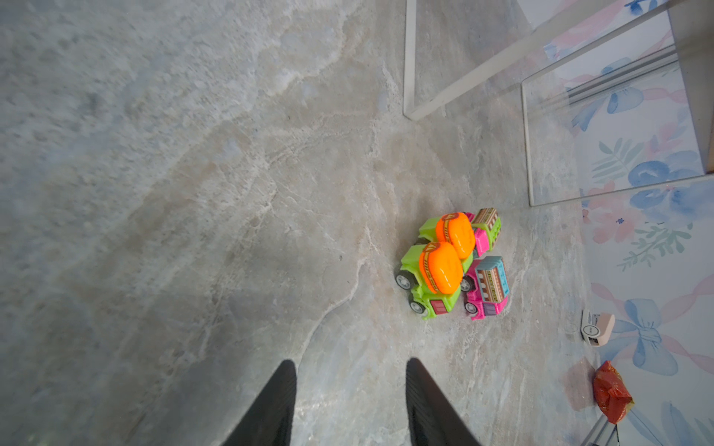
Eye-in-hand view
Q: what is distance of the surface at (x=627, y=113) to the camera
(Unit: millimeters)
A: 617 millimeters
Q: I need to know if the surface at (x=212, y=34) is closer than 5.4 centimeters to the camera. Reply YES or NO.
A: NO
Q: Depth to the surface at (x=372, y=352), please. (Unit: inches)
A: 6 inches
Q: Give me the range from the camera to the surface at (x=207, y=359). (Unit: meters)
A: 0.10 meters
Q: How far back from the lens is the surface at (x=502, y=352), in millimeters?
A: 265 millimeters
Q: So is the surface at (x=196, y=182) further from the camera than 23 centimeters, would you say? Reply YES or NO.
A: NO
